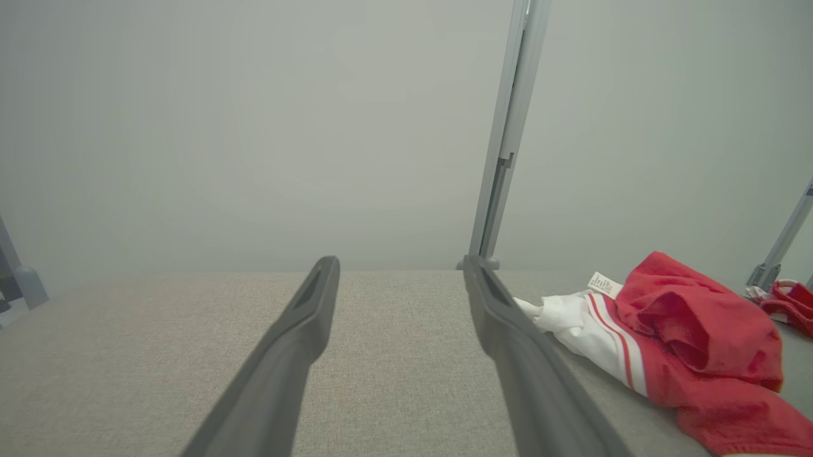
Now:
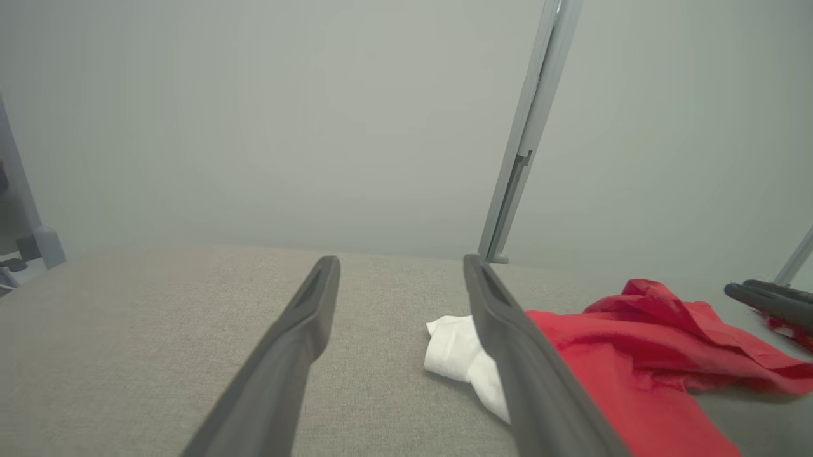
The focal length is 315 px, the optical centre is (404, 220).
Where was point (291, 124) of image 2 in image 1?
[270, 144]
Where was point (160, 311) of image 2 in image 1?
[137, 352]
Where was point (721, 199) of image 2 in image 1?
[705, 186]
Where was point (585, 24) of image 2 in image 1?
[555, 24]
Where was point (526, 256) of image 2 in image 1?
[518, 258]
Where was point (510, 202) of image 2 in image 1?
[496, 205]
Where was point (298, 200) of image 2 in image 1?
[282, 220]
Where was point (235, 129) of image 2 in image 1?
[212, 153]
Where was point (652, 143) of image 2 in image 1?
[632, 136]
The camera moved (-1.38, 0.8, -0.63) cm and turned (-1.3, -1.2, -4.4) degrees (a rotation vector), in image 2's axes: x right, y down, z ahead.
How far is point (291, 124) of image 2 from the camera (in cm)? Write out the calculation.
Same point in image 1: (270, 144)
Lens distortion: small
Corrected for the turn = (270, 144) rotated by (1.3, 1.2, 4.4) degrees = (283, 127)
Disparity in x = 283 − 291 = -8 px, too small to triangulate
Depth by eye ≈ 59.6 cm
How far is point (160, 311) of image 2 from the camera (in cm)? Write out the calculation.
Same point in image 1: (137, 352)
Lens distortion: too large to triangulate
Depth by eye ≈ 26.9 cm
